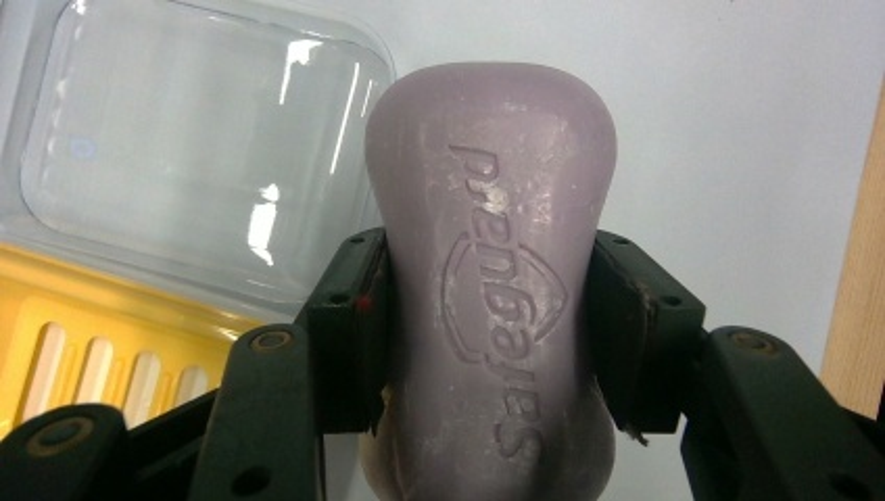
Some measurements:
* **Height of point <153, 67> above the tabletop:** 0.0 cm.
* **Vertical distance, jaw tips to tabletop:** 5.2 cm.
